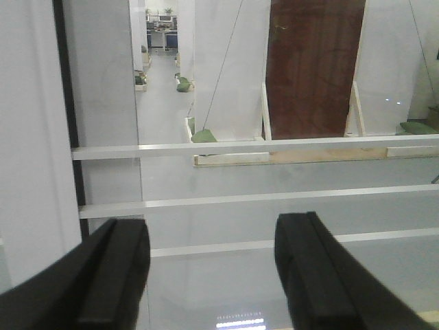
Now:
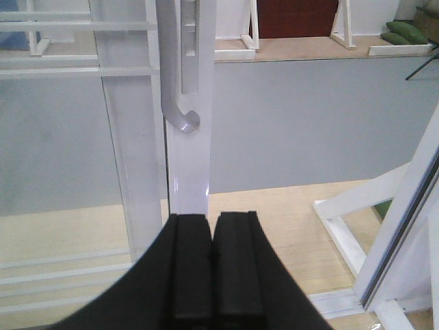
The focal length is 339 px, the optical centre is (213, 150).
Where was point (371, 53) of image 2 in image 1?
[389, 155]
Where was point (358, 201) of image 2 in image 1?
out of view
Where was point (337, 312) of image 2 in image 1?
out of view
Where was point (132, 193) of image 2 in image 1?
out of view
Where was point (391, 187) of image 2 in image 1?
out of view
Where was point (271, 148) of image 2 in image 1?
hidden
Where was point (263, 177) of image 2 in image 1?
hidden
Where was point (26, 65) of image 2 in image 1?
out of view
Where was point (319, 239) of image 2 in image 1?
out of view
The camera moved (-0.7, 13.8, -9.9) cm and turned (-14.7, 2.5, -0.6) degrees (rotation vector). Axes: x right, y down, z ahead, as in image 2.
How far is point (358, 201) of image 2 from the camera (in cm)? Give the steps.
Match in image 1: out of view, so can't triangulate
Depth ≈ 116.6 cm
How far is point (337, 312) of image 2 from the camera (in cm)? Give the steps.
Match in image 1: out of view, so can't triangulate
Depth ≈ 102.0 cm
